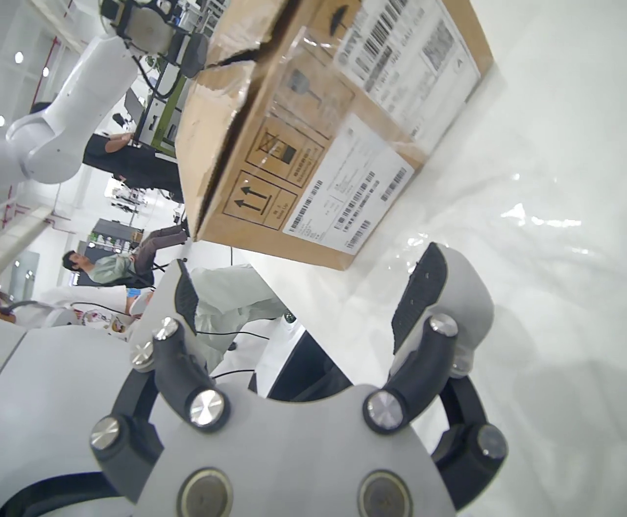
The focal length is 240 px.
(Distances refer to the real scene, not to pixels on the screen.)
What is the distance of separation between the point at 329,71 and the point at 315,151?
0.158 ft

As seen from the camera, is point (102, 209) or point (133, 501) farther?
point (102, 209)

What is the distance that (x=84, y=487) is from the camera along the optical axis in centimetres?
17.5

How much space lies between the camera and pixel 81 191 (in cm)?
435.4

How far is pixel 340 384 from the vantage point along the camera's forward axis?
0.577 m

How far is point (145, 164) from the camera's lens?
1.694 m

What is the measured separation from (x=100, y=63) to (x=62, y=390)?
505 mm

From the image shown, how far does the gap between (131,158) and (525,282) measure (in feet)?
7.004

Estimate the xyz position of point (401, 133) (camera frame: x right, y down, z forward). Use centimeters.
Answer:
(8.2, -9.6, 18.7)

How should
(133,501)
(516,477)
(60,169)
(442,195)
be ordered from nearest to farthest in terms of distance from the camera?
(133,501)
(516,477)
(442,195)
(60,169)

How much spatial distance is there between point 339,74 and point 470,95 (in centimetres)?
13.7

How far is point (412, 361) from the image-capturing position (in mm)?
67

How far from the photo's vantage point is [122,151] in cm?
160.7

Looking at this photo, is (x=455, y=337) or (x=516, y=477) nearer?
(x=455, y=337)

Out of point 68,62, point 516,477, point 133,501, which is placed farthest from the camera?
point 68,62

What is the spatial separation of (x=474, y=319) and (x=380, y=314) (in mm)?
153

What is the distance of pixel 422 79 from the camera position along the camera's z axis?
0.543 ft

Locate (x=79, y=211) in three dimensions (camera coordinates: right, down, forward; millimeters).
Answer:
(-4270, -767, 4372)

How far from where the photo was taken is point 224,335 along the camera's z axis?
0.795 m

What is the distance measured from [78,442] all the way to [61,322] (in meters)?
0.661

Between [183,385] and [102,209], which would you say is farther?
[102,209]

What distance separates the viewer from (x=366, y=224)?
0.235 metres

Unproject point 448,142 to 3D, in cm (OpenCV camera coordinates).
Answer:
(13.2, -9.7, 20.2)
